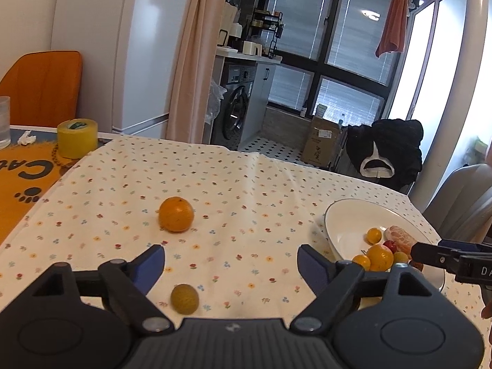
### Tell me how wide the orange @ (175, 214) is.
~4.1 cm.

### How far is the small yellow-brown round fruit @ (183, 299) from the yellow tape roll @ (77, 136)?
~33.8 cm.

